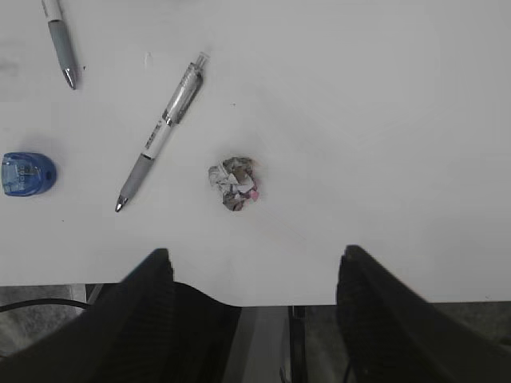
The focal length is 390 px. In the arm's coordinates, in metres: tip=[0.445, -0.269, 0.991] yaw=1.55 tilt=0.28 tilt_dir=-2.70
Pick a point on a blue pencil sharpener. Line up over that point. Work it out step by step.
Blue pencil sharpener: pixel (29, 173)
Spot straight below the gripper: (280, 163)
Error right in the image ≈ -0.206 m
Error up in the image ≈ -0.009 m
Image right, in the arm's axes = (cos(yaw), sin(yaw)) = (cos(1.55), sin(1.55)) = (0.021, 1.000)
Image up, in the arm's axes = (-sin(yaw), cos(yaw)) = (-1.000, 0.021)
Move = error right × image right + error up × image up = -0.206 × (0.021, 1.000) + (-0.009) × (-1.000, 0.021) = (0.005, -0.206) m
New position = tip + move = (0.445, -0.269) + (0.005, -0.206) = (0.450, -0.475) m
Distance to move = √(0.005² + (-0.206)²) = 0.206 m
Already lined up (within 0.02 m)? 0.206 ≥ 0.02, so no
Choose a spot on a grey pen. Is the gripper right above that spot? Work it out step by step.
Grey pen: pixel (188, 87)
Spot straight below the gripper: (280, 163)
Error right in the image ≈ -0.074 m
Error up in the image ≈ 0.060 m
Image right, in the arm's axes = (cos(yaw), sin(yaw)) = (cos(1.55), sin(1.55)) = (0.021, 1.000)
Image up, in the arm's axes = (-sin(yaw), cos(yaw)) = (-1.000, 0.021)
Move = error right × image right + error up × image up = -0.074 × (0.021, 1.000) + 0.060 × (-1.000, 0.021) = (-0.062, -0.073) m
New position = tip + move = (0.445, -0.269) + (-0.062, -0.073) = (0.383, -0.342) m
Distance to move = √((-0.062)² + (-0.073)²) = 0.096 m
Lined up (within 0.02 m)? 0.096 ≥ 0.02, so no
